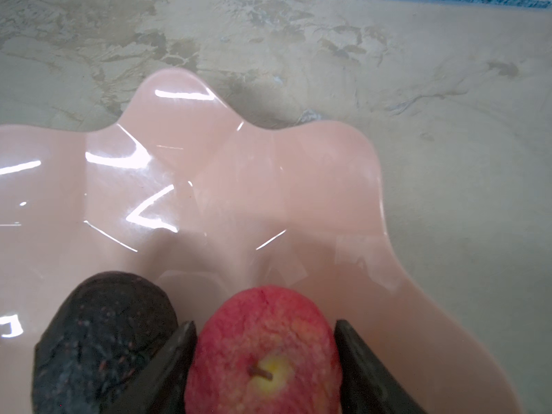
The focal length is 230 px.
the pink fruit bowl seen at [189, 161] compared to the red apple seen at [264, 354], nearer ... red apple
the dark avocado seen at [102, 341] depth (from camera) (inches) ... 3.4
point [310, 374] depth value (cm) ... 7.2
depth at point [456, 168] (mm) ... 170
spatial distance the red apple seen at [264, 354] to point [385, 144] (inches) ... 6.3
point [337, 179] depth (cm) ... 10.8
